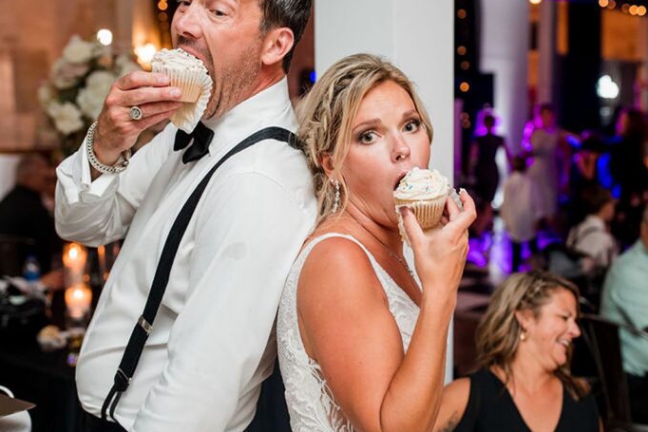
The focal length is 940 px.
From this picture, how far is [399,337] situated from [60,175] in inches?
36.1

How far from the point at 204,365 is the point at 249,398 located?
252 millimetres

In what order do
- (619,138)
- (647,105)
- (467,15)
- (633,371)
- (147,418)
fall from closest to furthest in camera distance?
(147,418)
(633,371)
(619,138)
(467,15)
(647,105)

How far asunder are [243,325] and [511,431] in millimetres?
1222

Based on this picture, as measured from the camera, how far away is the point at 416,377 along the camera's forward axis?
4.76ft

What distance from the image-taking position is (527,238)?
1000cm

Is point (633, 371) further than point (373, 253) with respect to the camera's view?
Yes

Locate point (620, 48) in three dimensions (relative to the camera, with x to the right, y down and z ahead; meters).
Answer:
(6.17, -3.47, 19.25)

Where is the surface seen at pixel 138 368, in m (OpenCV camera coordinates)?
(-0.37, 0.31, 1.89)

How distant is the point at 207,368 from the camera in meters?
1.68

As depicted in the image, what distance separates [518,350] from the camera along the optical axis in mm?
2777

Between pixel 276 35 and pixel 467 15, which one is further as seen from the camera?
pixel 467 15

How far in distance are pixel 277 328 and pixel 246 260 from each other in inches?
5.8

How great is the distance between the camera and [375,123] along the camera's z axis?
66.7 inches

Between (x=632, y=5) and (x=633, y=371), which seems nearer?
(x=633, y=371)

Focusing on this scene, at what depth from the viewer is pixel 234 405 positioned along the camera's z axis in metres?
1.74

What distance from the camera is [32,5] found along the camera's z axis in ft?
28.9

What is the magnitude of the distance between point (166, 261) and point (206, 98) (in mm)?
324

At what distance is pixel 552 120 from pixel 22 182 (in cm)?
708

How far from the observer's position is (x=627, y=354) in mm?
4038

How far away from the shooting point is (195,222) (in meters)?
1.80

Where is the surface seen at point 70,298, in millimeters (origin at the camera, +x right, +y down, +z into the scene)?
(-983, 321, 3670)

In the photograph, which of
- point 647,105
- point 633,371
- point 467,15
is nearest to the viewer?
point 633,371
